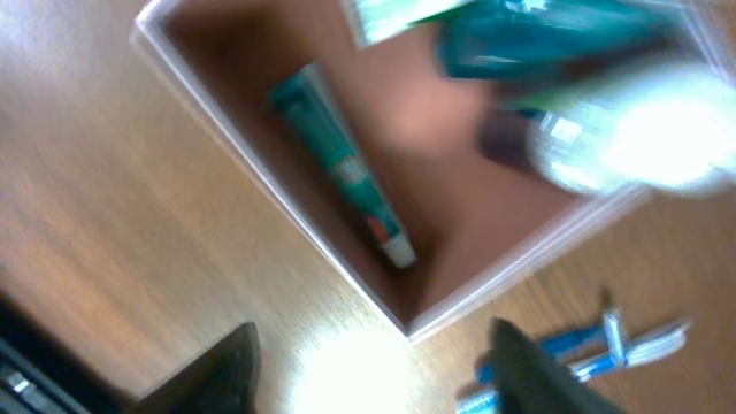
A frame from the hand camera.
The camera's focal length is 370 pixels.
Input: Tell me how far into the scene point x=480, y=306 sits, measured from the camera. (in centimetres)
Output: Approximately 28.9 cm.
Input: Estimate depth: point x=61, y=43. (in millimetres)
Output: About 239 mm from the camera.
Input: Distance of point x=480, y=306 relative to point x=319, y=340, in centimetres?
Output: Somewhere around 12.9 cm.
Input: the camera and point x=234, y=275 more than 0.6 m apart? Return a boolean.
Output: false
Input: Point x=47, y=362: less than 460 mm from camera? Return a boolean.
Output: true
